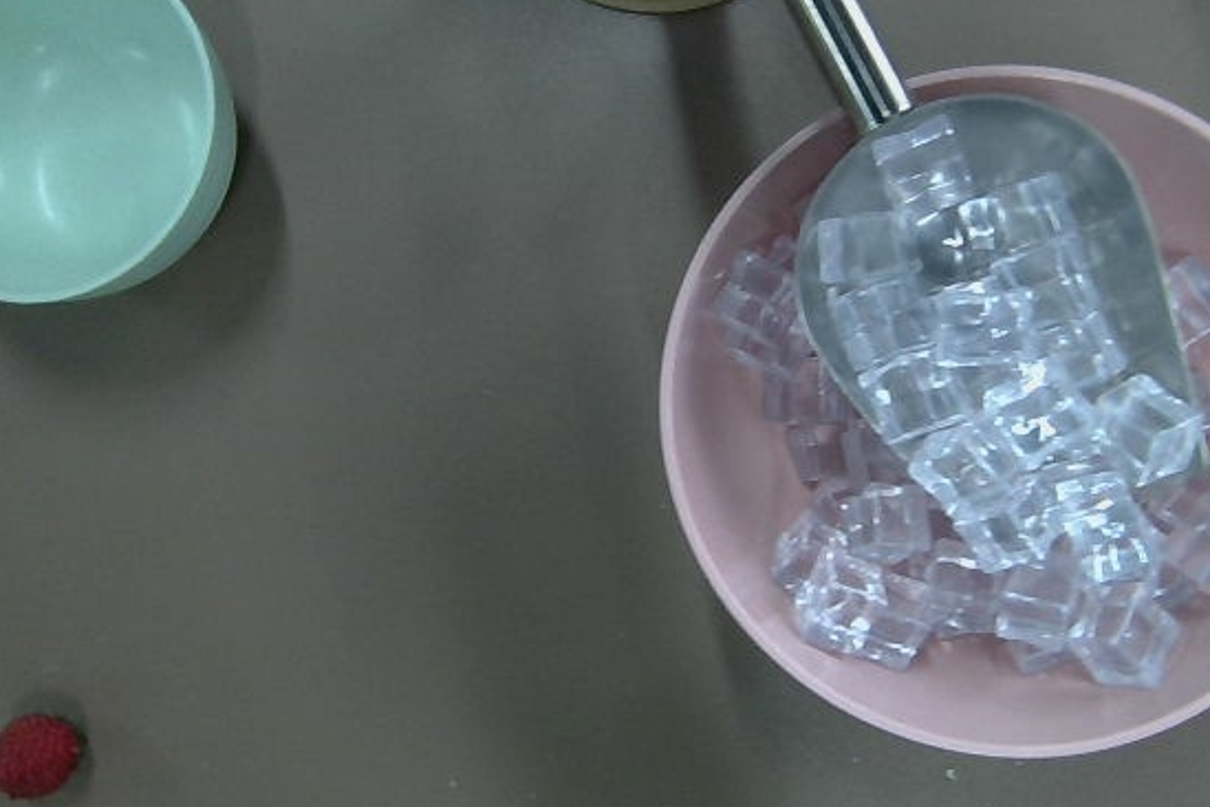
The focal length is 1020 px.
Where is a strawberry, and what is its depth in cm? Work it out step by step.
Position in the image: (36, 757)
Endpoints: (1, 731), (71, 781)
Apparent size = sqrt((71 - 1)^2 + (781 - 731)^2) = 86 px
True size ≈ 3.2 cm
Depth = focal length * true size / apparent size = 1020 * 3.2 / 86 = 38.0 cm
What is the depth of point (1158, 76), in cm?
38.9
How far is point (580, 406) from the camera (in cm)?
40.0
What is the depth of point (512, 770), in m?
0.393
